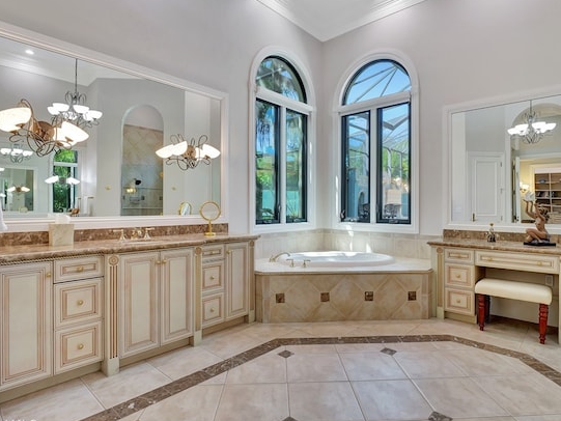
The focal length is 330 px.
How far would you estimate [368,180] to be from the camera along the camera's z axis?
4.65 metres

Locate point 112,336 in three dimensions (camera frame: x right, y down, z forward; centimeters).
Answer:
(-117, 88, 239)

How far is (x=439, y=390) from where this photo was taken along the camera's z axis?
208cm

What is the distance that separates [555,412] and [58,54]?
162 inches

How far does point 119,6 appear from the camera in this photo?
2.97 metres

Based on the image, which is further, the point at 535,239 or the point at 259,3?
the point at 259,3

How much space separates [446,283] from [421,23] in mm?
3149

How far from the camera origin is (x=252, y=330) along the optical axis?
3.21 meters

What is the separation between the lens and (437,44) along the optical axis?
3.94m

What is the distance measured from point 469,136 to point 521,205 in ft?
3.09

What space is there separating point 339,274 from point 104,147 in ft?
8.12

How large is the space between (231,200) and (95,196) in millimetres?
1398

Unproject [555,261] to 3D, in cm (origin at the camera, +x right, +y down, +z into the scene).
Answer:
(238, 44, 278)

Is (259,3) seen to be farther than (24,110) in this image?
Yes

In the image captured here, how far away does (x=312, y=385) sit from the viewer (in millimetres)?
2188

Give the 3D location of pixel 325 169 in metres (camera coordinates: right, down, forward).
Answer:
(0.68, -0.61, 5.00)

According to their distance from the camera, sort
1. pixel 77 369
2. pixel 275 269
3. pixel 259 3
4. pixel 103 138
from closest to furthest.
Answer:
pixel 77 369 → pixel 103 138 → pixel 275 269 → pixel 259 3

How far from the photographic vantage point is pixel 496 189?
11.6 ft

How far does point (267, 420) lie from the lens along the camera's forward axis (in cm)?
184

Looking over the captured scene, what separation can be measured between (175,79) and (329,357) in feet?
9.57

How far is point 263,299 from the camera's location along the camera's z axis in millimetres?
3415

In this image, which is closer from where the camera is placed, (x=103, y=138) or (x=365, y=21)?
(x=103, y=138)

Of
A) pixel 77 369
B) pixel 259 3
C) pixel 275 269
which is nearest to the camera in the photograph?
pixel 77 369
